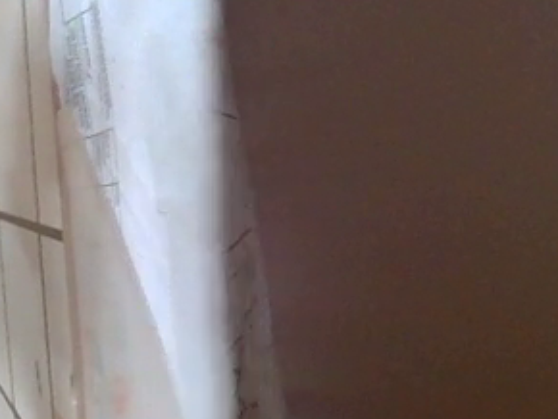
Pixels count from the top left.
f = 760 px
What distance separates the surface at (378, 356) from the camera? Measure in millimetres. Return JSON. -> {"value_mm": 95}
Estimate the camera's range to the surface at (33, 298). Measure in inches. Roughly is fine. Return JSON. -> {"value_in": 12}
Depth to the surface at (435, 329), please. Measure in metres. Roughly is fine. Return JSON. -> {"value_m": 0.09}
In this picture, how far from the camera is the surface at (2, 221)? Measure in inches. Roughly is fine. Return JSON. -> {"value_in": 14}
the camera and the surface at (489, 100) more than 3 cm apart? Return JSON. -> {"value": true}
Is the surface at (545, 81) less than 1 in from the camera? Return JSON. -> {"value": false}
